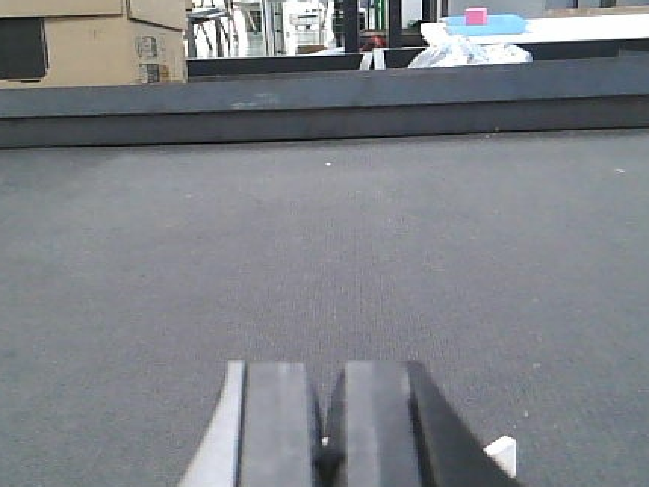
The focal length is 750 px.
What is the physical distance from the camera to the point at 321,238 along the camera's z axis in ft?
2.040

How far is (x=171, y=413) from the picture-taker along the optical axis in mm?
402

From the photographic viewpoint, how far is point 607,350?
437 mm

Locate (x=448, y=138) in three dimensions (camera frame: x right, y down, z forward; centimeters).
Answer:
(15.2, -13.0, 91.8)

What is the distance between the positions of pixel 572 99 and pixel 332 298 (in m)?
0.608

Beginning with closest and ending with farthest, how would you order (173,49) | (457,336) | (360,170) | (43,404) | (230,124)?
(43,404) → (457,336) → (360,170) → (230,124) → (173,49)

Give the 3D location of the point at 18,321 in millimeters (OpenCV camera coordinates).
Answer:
(-206, 52, 509)

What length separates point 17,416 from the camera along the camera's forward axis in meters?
0.400

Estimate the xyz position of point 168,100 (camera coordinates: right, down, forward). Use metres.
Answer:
(-0.195, -0.179, 0.932)

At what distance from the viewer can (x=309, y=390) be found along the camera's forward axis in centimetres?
11.4

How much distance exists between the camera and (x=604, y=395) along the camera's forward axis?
397mm

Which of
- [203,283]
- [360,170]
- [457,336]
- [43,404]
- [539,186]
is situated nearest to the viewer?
[43,404]

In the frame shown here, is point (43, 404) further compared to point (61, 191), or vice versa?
point (61, 191)

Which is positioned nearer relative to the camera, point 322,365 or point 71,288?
point 322,365

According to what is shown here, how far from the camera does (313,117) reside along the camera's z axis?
960 mm

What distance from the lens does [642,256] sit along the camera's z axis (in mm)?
557

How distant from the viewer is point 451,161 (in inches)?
32.05

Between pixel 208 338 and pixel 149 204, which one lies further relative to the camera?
pixel 149 204

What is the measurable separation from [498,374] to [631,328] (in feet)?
0.326

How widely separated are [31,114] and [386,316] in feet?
2.207

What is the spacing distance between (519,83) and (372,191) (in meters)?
0.350

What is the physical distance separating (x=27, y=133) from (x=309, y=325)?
66.1cm

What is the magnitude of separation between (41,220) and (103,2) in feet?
1.363
